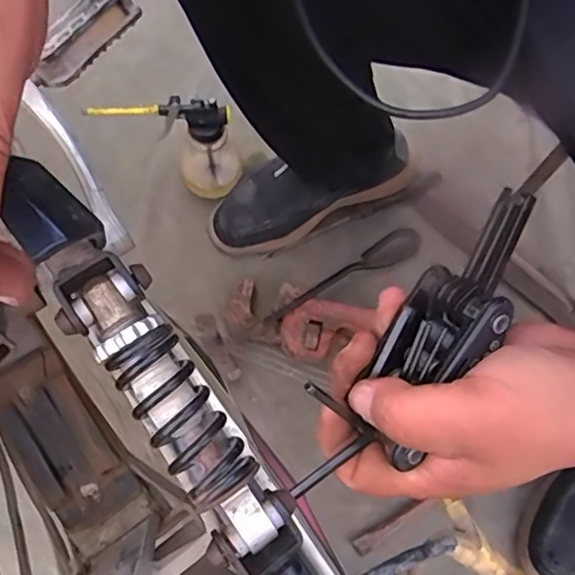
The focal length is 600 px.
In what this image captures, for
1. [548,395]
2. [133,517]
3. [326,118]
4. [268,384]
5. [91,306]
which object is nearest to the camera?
[548,395]

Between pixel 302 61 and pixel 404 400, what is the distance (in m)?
0.394

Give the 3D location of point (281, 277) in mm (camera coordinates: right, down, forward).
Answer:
(-7, -12, 745)

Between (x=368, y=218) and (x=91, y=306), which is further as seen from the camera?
(x=368, y=218)

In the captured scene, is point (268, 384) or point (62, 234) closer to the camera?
point (62, 234)

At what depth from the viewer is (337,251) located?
2.486ft

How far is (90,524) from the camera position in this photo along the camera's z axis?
428mm

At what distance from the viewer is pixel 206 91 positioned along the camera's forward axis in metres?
0.846

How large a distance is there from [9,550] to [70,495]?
303 millimetres

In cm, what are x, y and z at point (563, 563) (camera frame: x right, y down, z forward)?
(29.1, 29.1, 63.2)

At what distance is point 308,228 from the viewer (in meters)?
0.752

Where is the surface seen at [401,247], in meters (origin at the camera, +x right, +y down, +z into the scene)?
(0.143, -0.050, 0.748)

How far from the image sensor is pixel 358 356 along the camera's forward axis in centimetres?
28.4

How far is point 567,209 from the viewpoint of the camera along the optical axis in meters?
0.801

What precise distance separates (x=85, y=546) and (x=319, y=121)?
427mm

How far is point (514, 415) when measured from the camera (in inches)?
9.21

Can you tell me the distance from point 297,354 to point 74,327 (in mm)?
454

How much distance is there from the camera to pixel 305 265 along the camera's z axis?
29.55 inches

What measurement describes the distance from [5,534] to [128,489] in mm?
310

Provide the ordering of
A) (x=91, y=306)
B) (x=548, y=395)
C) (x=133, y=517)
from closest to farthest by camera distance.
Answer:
(x=548, y=395) → (x=91, y=306) → (x=133, y=517)

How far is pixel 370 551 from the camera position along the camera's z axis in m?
0.647

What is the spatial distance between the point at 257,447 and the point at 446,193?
0.524m

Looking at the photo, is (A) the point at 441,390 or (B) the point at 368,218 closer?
(A) the point at 441,390
